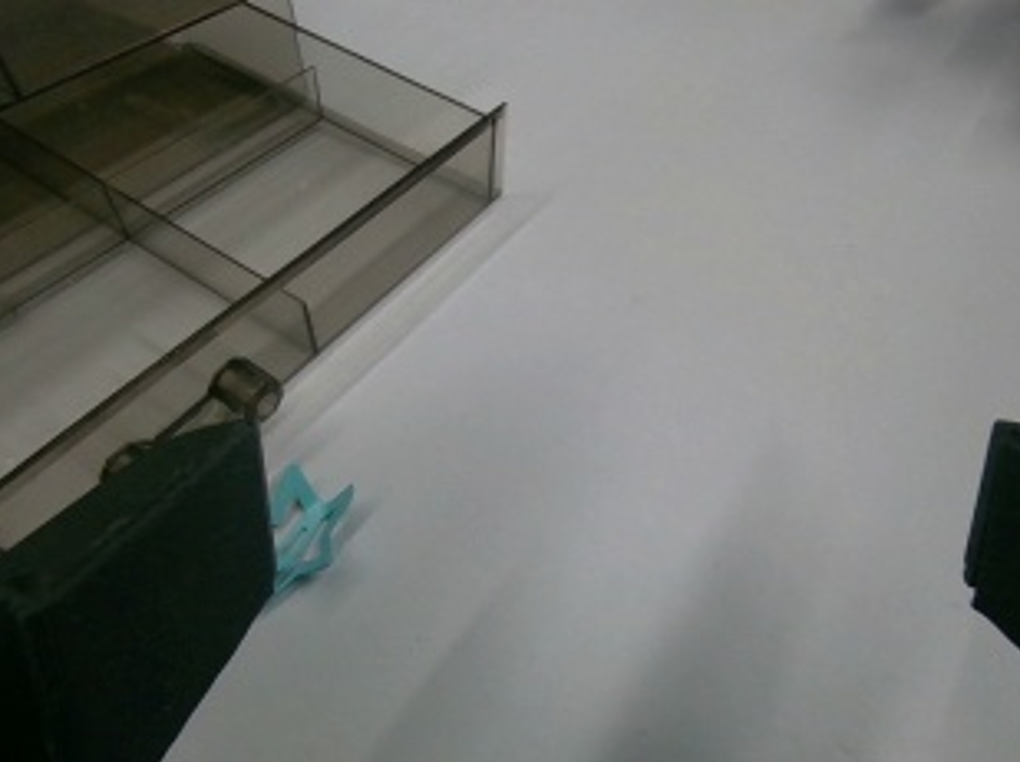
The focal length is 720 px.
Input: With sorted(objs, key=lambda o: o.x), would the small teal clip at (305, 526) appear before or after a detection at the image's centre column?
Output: Before.
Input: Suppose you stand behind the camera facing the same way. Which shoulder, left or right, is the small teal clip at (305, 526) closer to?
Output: Left.
